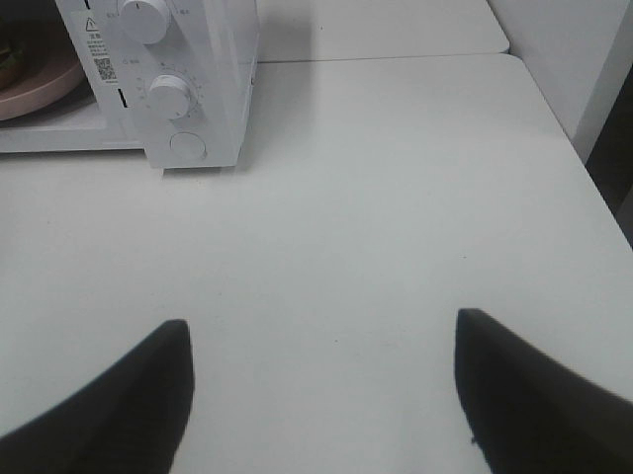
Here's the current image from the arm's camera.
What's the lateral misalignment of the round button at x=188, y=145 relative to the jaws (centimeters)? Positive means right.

-11.9

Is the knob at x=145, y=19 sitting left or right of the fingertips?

left

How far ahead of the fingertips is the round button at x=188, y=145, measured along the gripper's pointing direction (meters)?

0.388

